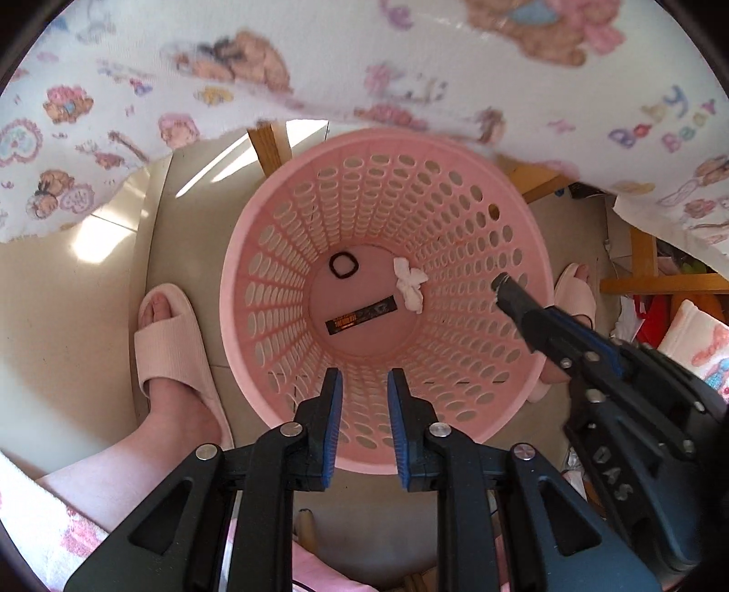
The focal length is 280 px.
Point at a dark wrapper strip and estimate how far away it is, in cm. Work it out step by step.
Pixel: (362, 315)
Endpoints: (327, 329), (395, 302)
Size in the image = sqrt((395 - 327)**2 + (329 - 302)**2) = 73 px
Actual size ~ 10.0 cm
Depth = focal length * actual size / size in the image = 280 * 10.0 / 73 = 38.4 cm
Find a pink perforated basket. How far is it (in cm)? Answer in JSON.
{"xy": [456, 191], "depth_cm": 21.8}
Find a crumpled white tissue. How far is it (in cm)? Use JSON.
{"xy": [410, 283], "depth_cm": 37.3}
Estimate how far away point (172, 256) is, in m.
0.340
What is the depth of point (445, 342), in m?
0.311
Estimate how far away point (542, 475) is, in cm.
5.3
